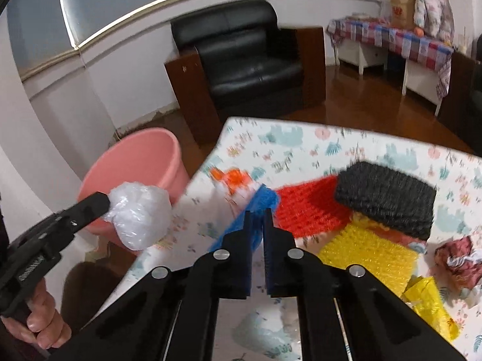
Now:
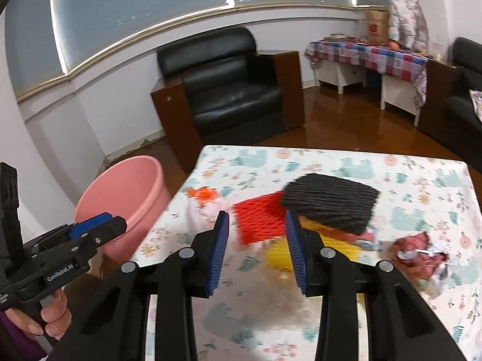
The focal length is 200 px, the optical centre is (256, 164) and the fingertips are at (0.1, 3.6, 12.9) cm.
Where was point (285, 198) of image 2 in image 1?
[339, 190]
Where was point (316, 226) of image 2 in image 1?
[372, 225]
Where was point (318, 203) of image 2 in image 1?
[376, 199]
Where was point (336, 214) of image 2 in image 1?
[396, 213]
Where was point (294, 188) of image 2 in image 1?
[348, 179]
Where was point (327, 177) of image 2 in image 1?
[381, 168]
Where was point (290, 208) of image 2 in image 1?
[345, 202]
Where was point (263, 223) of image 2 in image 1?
[307, 217]
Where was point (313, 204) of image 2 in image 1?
[370, 199]
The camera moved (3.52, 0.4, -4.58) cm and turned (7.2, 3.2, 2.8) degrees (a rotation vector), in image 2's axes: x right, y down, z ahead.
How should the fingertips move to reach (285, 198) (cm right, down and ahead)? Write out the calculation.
Same point in image 1: (339, 190)
Lens distortion: too large to triangulate
Estimated depth ≈ 20.2 cm
Right of the camera = (x - centre x) · depth / focal length = (285 - 256) · 20.2 / 200 = 2.9 cm
Down from the camera = (y - centre y) · depth / focal length = (198 - 164) · 20.2 / 200 = 3.4 cm
From the fingertips = (right, down, depth) - fingertips = (2.9, 3.4, 20.2) - (0.1, 3.6, 12.9) = (2.8, -0.2, 7.3) cm
If I closed now, would that point be between the fingertips? no
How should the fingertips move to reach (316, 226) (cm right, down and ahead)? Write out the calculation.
Same point in image 1: (372, 225)
Lens distortion: too large to triangulate
Estimated depth ≈ 19.5 cm
Right of the camera ≈ 6.3 cm
Down from the camera ≈ 6.5 cm
From the fingertips = (right, down, depth) - fingertips = (6.3, 6.5, 19.5) - (0.1, 3.6, 12.9) = (6.2, 2.9, 6.6) cm
If I closed now, would that point be between the fingertips? no
